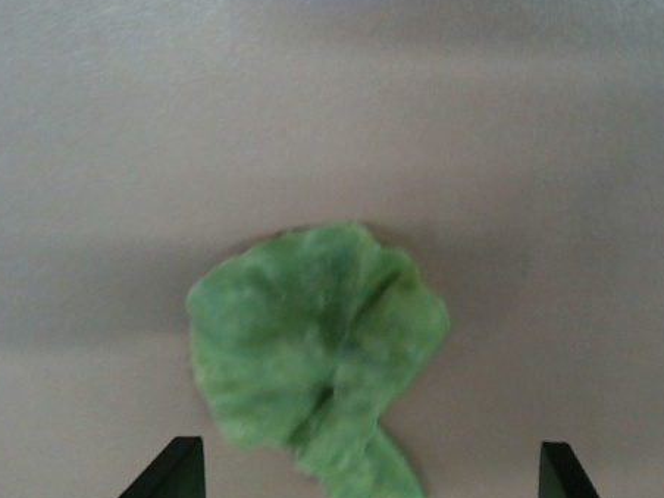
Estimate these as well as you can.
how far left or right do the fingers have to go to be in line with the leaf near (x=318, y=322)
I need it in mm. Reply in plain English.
Just about 23 mm to the left.
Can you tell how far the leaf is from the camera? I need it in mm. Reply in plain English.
Somewhere near 211 mm.
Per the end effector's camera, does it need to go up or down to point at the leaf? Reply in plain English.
Up, in the image.
